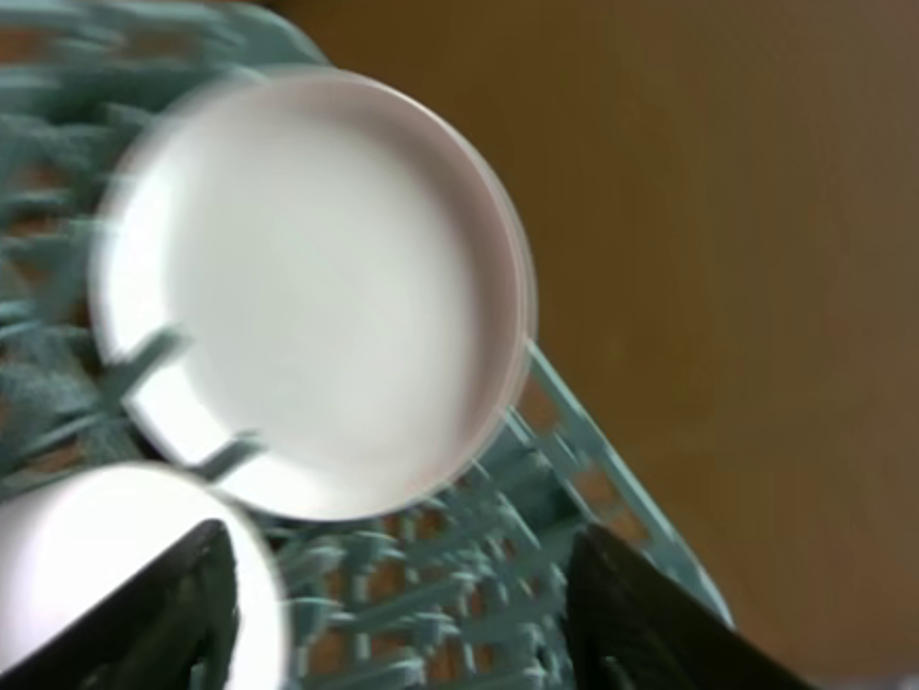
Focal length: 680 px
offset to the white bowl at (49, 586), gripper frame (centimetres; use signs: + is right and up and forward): [-9.5, -7.3, +6.3]
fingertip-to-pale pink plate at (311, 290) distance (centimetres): 24.7
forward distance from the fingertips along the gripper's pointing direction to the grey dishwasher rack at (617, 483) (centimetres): 26.4
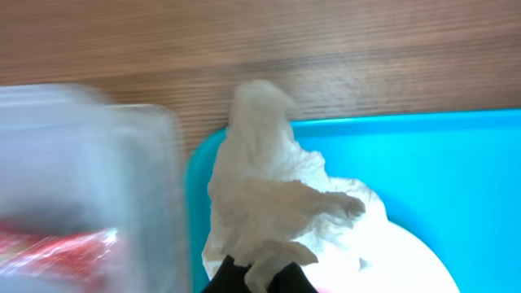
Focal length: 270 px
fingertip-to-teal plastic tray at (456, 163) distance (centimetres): 17.5
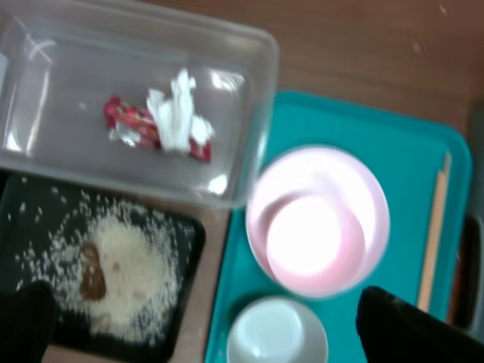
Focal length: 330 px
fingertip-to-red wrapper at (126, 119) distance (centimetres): 32.8
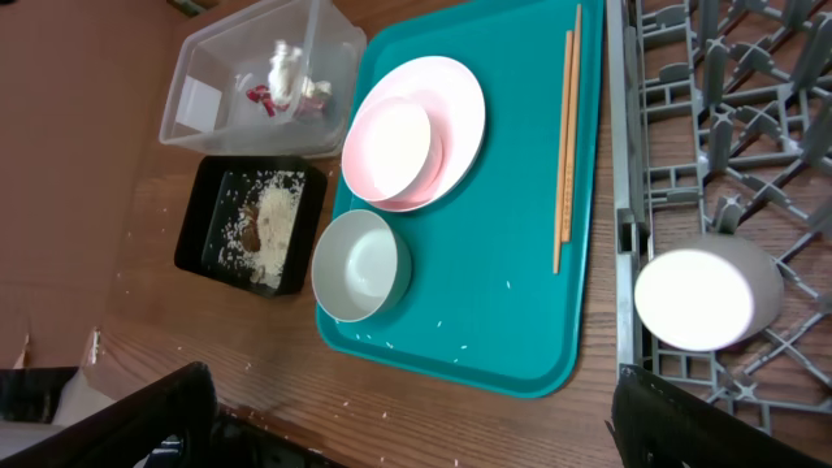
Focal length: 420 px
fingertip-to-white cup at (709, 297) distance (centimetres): 20.2
